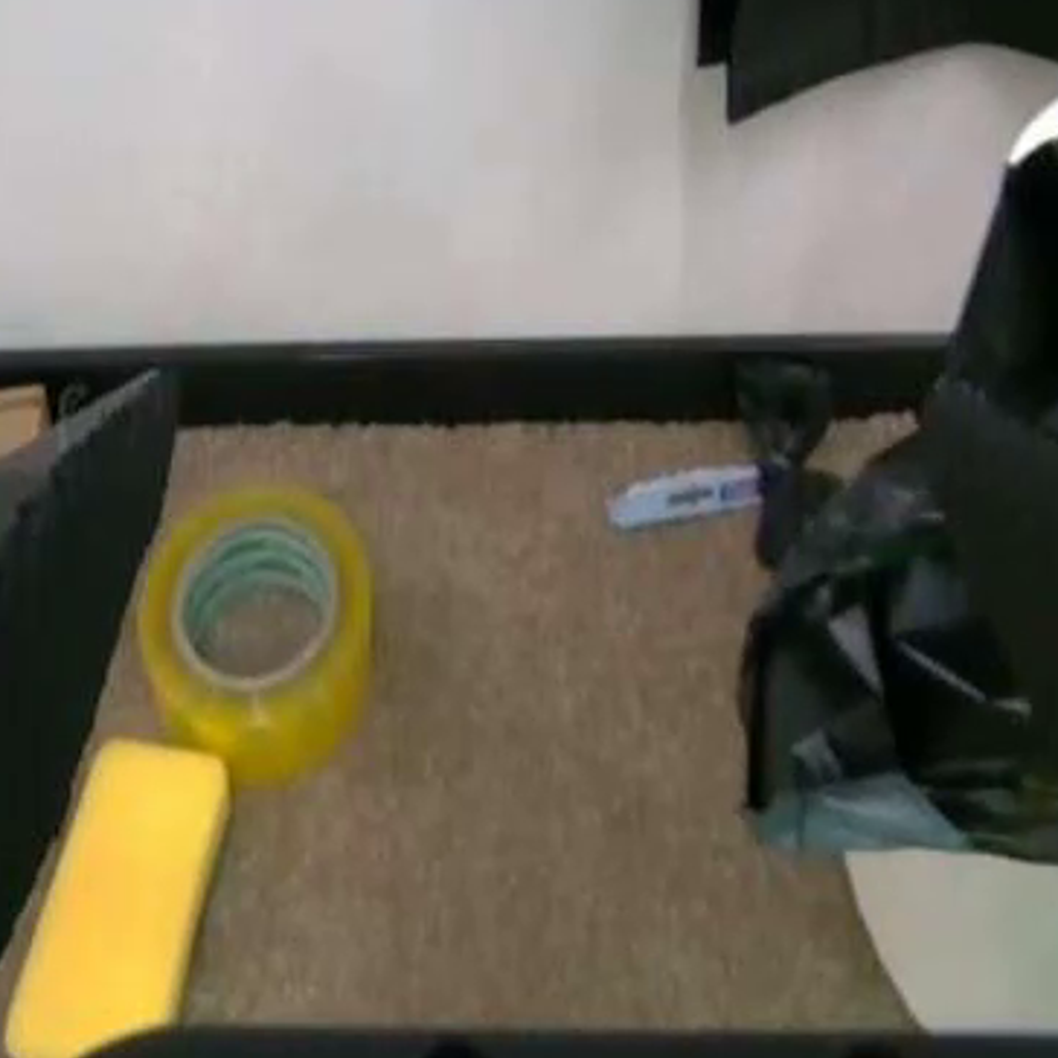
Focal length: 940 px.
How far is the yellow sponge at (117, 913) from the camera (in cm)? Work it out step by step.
True size ≈ 6.7 cm
Endpoints: (50, 891), (194, 938)
Size in pixels = sqrt((194 - 50)^2 + (938 - 891)^2) = 151 px
Depth = focal length * true size / size in pixels = 940 * 6.7 / 151 = 41.7 cm
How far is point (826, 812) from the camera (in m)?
0.218
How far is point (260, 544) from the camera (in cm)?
53.4
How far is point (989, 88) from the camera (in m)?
0.526
